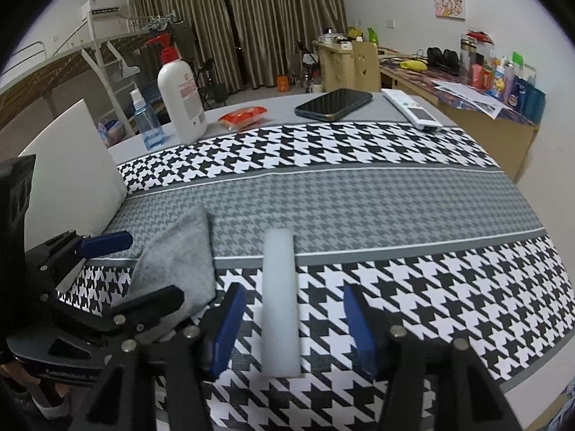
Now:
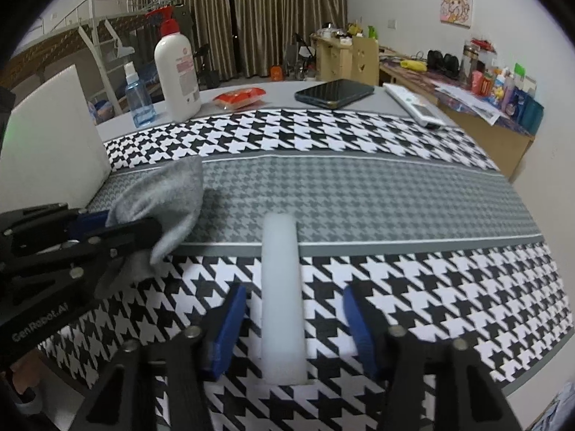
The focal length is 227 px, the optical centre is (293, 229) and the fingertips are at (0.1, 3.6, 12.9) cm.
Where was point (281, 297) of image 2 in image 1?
[278, 302]
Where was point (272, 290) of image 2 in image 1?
[270, 297]
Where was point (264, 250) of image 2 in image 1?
[264, 262]
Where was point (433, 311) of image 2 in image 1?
[421, 311]
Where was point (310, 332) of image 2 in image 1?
[305, 332]
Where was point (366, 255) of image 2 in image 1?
[357, 261]
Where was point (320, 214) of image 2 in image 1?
[316, 226]
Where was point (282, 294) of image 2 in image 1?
[278, 300]
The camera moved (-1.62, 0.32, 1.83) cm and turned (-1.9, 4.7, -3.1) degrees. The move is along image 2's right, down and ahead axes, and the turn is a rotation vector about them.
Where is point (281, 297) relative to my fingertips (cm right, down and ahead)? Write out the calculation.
In image 1: (278, 302)
Lens distortion: small
With the camera's turn undone = (278, 302) rotated by (1.9, -4.7, 3.1) degrees = (256, 293)
Parallax in x = 256 − 281 = -25 px
Pixels from centre = 256 − 293 = -37 px
Depth = (focal length × move right − pixels from centre × move ahead) ÷ parallax = (227 × (-1.62) − (-37) × 1.83) ÷ (-25) = (-367.74 − (-67.71)) ÷ (-25) = -300.03 ÷ (-25) = 12.0 cm
Right of the camera = (x − centre x) × depth ÷ focal length = (281 − 293) × 12.0 ÷ 227 = -0.6 cm
Down from the camera = (y − centre y) × depth ÷ focal length = (297 − 229) × 12.0 ÷ 227 = 3.6 cm
From the fingertips = (right, down, depth) − fingertips = (-0.6, 3.6, 12.0) − (0.1, 3.6, 12.9) = (-0.7, 0.0, -0.9) cm
Between the fingers? yes
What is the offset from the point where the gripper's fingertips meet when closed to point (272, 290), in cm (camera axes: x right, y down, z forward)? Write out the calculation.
In image 1: (270, 297)
Lens distortion: small
With the camera's turn undone = (270, 297) rotated by (1.9, -4.7, 3.1) degrees = (248, 288)
Parallax in x = 248 − 272 = -24 px
Pixels from centre = 248 − 293 = -45 px
Depth = (focal length × move right − pixels from centre × move ahead) ÷ parallax = (227 × (-1.62) − (-45) × 1.83) ÷ (-24) = (-367.74 − (-82.35)) ÷ (-24) = -285.39 ÷ (-24) = 11.9 cm
Right of the camera = (x − centre x) × depth ÷ focal length = (272 − 293) × 11.9 ÷ 227 = -1.1 cm
Down from the camera = (y − centre y) × depth ÷ focal length = (290 − 229) × 11.9 ÷ 227 = 3.2 cm
From the fingertips = (right, down, depth) − fingertips = (-1.1, 3.2, 11.9) − (0.1, 3.6, 12.9) = (-1.2, -0.4, -1.0) cm
Between the fingers? yes
